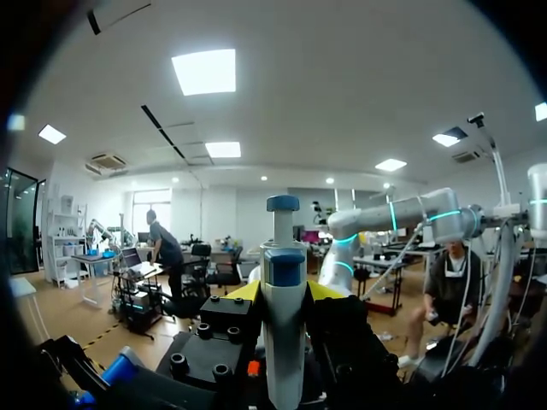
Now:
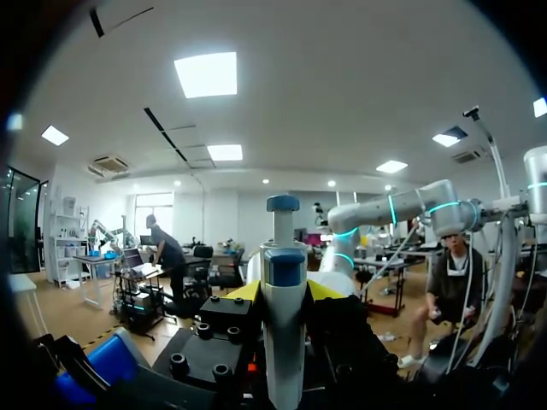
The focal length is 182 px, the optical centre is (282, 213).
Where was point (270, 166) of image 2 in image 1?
[269, 164]
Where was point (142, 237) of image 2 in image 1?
[140, 235]
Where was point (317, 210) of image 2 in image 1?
[316, 209]
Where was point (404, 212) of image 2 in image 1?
[405, 219]
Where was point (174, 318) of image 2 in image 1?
[173, 317]
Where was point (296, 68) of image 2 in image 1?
[296, 66]
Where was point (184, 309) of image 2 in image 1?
[183, 309]
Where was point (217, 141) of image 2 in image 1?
[215, 138]
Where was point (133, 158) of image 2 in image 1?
[131, 155]
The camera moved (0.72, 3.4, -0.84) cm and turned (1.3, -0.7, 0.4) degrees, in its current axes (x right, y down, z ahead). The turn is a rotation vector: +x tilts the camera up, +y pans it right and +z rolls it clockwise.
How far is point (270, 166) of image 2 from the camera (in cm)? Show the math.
Same point in image 1: (269, 164)
Lens distortion: small
Without the rotation = (269, 164) rotated by (-1.3, 0.7, -0.4) degrees = (271, 169)
Disparity in y = 169 - 166 = 3 px, too small to triangulate
Depth ≈ 393.0 cm
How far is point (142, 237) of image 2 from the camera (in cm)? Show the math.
Same point in image 1: (140, 235)
Lens distortion: too large to triangulate
Depth ≈ 443.6 cm
